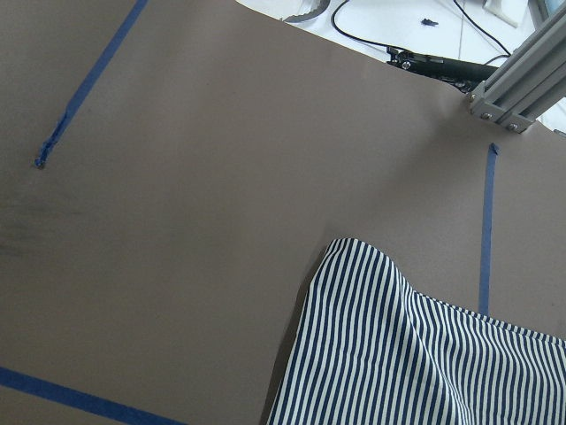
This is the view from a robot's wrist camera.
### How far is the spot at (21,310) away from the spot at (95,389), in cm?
7.6 cm

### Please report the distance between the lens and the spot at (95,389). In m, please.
0.277 m

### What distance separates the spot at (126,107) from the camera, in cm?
36.6 cm

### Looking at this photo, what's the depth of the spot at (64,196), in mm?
323 mm

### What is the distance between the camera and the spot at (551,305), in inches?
15.3 in

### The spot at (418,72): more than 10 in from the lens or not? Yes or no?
Yes

